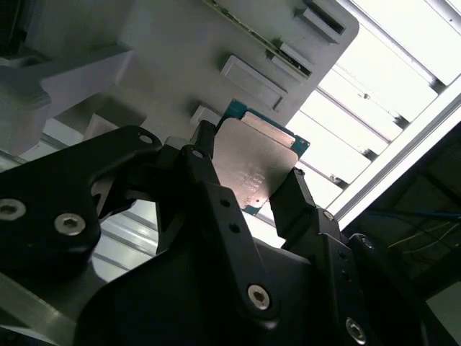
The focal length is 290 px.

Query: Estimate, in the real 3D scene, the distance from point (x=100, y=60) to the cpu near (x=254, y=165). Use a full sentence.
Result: The distance from point (x=100, y=60) to the cpu near (x=254, y=165) is 12.3 cm.
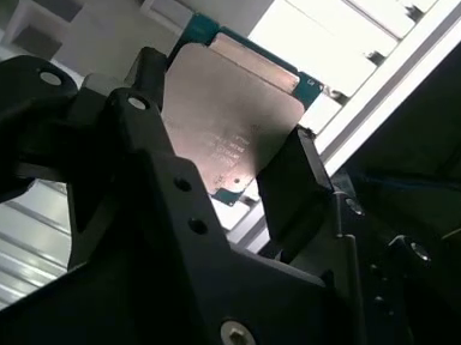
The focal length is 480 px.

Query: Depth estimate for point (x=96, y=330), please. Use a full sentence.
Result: Looking through the camera, point (x=96, y=330) is about 6.4 cm away.
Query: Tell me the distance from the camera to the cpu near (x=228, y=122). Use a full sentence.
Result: The camera is separated from the cpu near (x=228, y=122) by 14.2 cm.
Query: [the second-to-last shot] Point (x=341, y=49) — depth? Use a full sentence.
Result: The image puts point (x=341, y=49) at a depth of 22.5 cm.
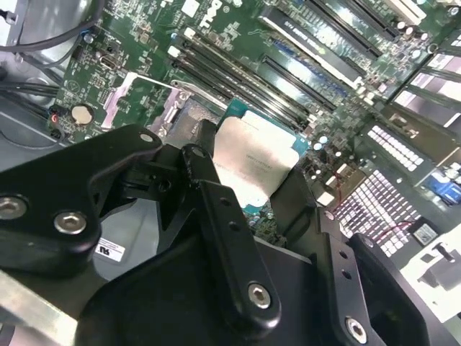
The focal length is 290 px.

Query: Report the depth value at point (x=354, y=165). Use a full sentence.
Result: The camera depth at point (x=354, y=165) is 32.1 cm.
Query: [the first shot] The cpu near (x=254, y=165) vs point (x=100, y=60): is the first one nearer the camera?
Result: yep
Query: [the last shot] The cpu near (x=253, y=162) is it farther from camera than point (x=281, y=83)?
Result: nope
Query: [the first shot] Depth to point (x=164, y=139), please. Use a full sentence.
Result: Along the camera's viewing axis, point (x=164, y=139) is 26.3 cm out.
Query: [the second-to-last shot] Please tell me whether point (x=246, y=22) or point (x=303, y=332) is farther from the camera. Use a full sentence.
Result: Between point (x=303, y=332) and point (x=246, y=22), the one that lies farther from the camera is point (x=246, y=22).
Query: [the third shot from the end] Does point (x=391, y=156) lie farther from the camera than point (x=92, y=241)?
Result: yep
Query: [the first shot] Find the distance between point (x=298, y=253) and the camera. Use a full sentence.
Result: Along the camera's viewing axis, point (x=298, y=253) is 10.6 cm out.
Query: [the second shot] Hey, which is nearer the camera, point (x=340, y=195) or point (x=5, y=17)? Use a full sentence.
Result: Between point (x=340, y=195) and point (x=5, y=17), the one more in the foreground is point (x=340, y=195).
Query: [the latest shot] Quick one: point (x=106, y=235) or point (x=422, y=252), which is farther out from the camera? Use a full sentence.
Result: Comparing point (x=106, y=235) and point (x=422, y=252), the more distant object is point (x=106, y=235).
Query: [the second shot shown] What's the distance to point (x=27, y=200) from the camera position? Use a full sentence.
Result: Point (x=27, y=200) has a depth from the camera of 40.9 cm.
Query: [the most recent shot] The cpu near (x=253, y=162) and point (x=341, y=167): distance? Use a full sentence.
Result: The real-world distance between the cpu near (x=253, y=162) and point (x=341, y=167) is approximately 20.2 cm.
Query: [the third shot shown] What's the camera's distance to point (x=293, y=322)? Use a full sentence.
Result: The camera is separated from point (x=293, y=322) by 6.9 cm.
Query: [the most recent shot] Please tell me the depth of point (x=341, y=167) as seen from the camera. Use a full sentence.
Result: The z-distance from the camera to point (x=341, y=167) is 31.2 cm.
